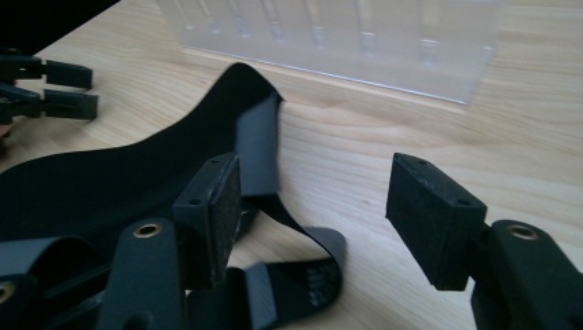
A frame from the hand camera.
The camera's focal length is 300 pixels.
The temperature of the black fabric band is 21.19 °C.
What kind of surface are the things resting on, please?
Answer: They are resting on a light surface with a wood grain.
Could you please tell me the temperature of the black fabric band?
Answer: 21.19 °C
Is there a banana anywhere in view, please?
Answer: No, there isn't.
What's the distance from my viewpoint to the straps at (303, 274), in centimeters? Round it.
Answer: 14 cm.
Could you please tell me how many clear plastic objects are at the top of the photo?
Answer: There is one clear plastic object at the top.
